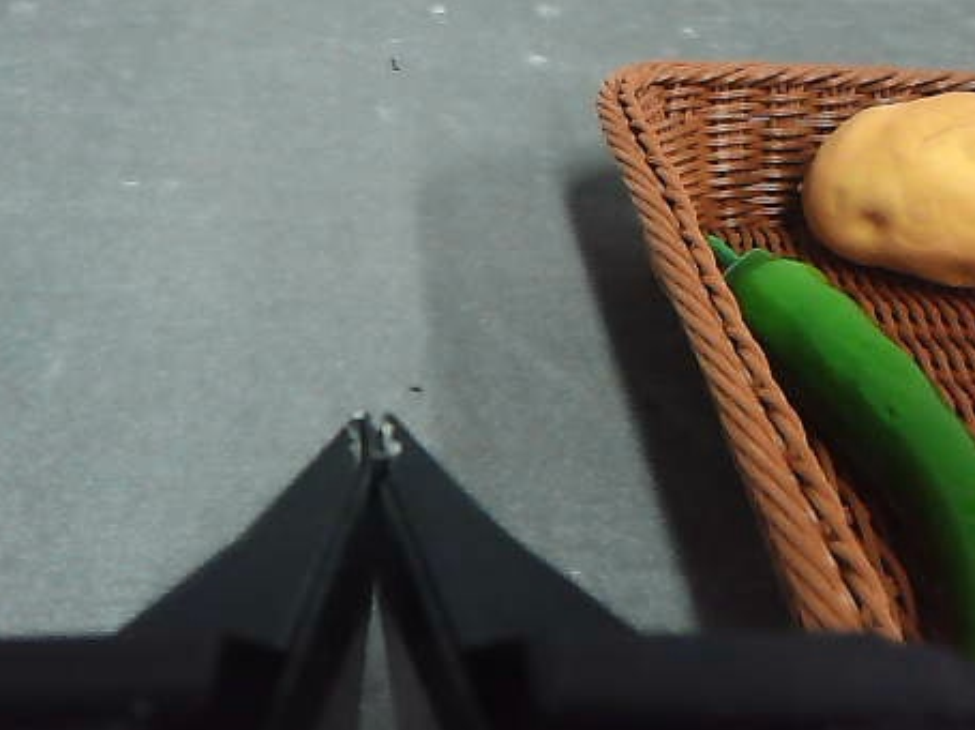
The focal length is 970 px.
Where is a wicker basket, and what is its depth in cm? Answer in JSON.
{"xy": [712, 142], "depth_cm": 36.7}
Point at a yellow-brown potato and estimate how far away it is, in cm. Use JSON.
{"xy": [922, 187], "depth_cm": 30.7}
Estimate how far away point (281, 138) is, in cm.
43.3
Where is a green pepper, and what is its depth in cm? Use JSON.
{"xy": [879, 412], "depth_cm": 25.0}
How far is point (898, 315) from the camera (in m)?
0.323
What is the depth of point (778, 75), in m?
0.360
